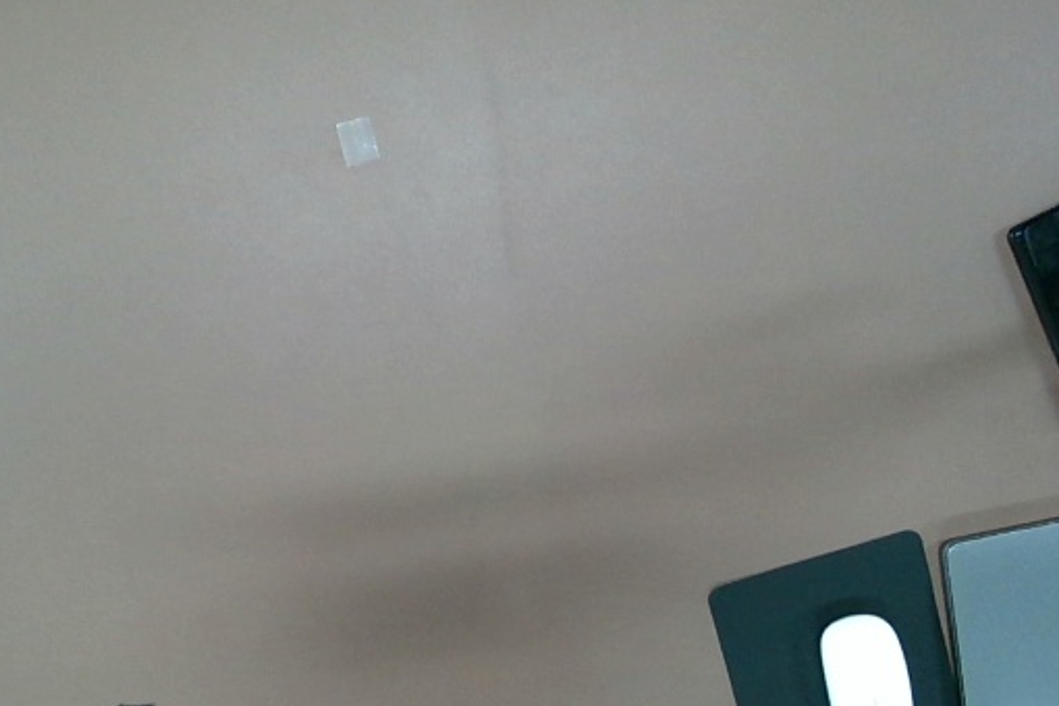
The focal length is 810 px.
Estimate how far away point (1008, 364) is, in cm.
56.4
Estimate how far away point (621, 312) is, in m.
0.564
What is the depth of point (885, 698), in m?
0.592
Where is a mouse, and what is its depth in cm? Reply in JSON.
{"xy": [869, 684], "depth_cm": 59.1}
